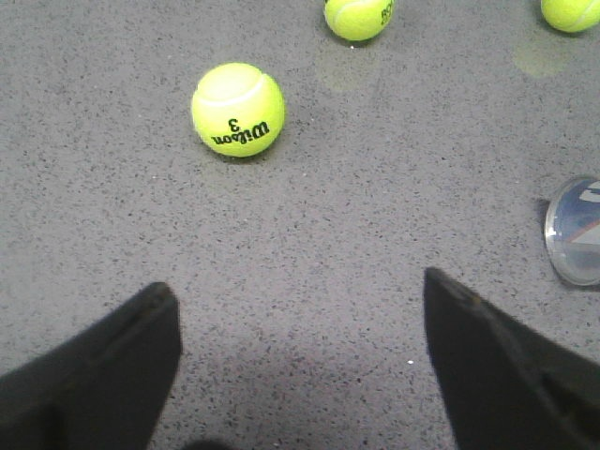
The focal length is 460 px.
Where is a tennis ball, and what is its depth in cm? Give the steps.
Location: (238, 107)
Opposite edges: (238, 63), (238, 157)
Apparent size = 157 - 63 = 94 px
Physical size ≈ 6.5 cm
Depth = focal length × physical size / apparent size = 460 × 6.5 / 94 = 31.8 cm
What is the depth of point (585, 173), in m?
0.396
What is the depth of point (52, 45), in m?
0.405
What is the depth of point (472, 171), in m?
0.384
